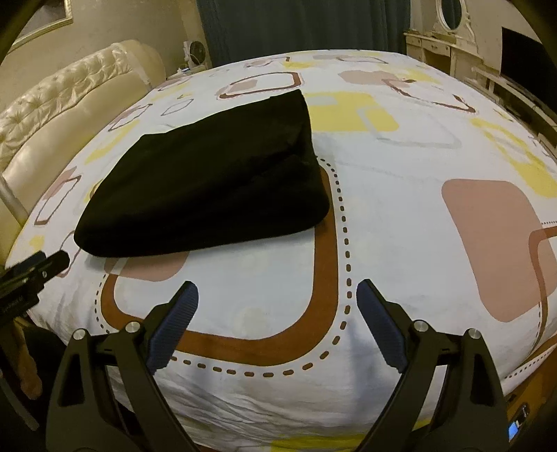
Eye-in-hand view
Question: Tell which is farther away: the spot at pixel [214, 294] or the spot at pixel [109, 153]. Reply in plain English.
Answer: The spot at pixel [109, 153] is further.

Question: Report the depth value at the spot at pixel [373, 59]. Roughly is fine. Reply in plain English.
Answer: The camera is 72cm from the spot at pixel [373, 59].

Question: For this image, determine the depth of the spot at pixel [365, 122]. Roughly is fine. Reply in plain English.
Answer: It's roughly 30cm from the lens.

Question: The spot at pixel [214, 294] to the spot at pixel [365, 122], how far? Roughly is fine. Reply in plain English.
Answer: About 32cm.

Question: Please compute the straight-line distance between the spot at pixel [373, 59] and the spot at pixel [204, 307]. Roughly is fine. Reply in plain English.
Answer: The distance is about 113cm.

Question: distance from camera to the spot at pixel [204, 307]? Roughly is fine. Reply in plain English.
Answer: It's about 15cm away.

Question: From the camera, how far is the spot at pixel [203, 122]? Roughly is fine. Reply in plain English.
Answer: Somewhere near 24cm.

